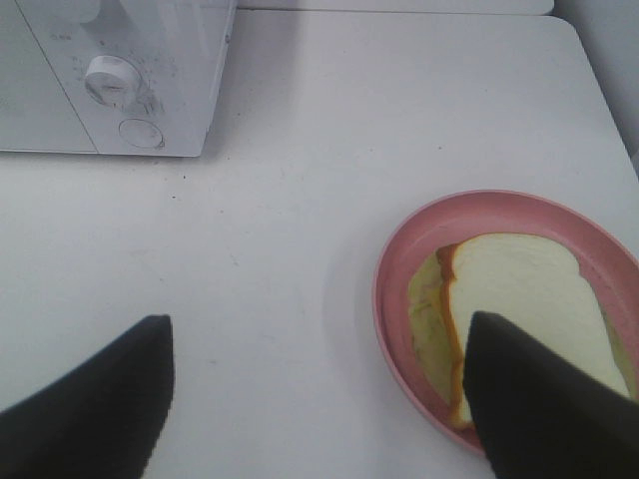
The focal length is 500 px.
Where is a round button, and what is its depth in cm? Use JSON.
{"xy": [141, 134], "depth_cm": 42.9}
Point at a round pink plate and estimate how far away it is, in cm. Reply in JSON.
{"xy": [453, 219], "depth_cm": 41.6}
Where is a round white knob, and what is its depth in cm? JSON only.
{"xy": [112, 80], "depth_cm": 35.8}
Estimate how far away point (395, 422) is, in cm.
34.2
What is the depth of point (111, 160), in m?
0.471
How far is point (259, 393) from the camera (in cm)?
35.3
